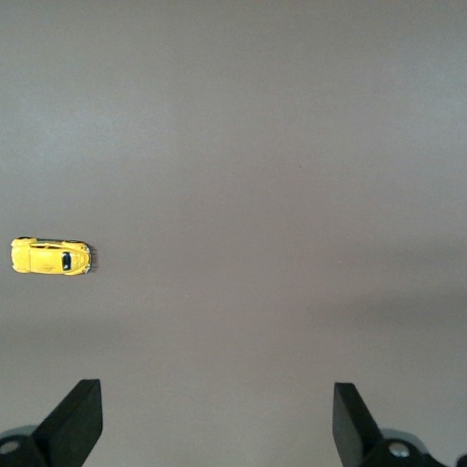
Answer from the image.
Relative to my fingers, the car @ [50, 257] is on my left.
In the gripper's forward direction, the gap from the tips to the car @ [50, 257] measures 36.6 centimeters.
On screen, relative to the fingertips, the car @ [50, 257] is higher.
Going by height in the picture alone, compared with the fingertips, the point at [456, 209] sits higher.
